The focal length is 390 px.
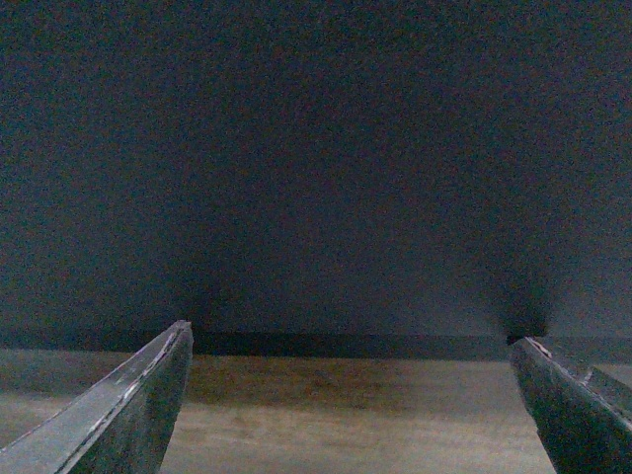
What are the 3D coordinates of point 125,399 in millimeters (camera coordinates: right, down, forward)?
(-34, 28, 69)

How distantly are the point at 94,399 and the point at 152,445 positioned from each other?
0.018m

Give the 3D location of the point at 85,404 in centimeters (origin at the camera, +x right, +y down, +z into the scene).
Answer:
(-4.0, 2.8, 6.7)

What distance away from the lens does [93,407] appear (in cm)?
6.7

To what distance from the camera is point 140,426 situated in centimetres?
7.4

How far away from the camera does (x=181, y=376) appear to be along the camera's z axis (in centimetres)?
9.0

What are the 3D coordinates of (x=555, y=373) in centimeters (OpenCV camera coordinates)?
(5.0, 2.8, 8.2)

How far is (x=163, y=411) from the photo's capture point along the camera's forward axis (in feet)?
0.270

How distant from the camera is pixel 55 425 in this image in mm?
63

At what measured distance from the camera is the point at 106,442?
64 mm

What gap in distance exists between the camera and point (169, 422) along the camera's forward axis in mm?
86

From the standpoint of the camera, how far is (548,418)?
0.085m

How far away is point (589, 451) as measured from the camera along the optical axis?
74mm
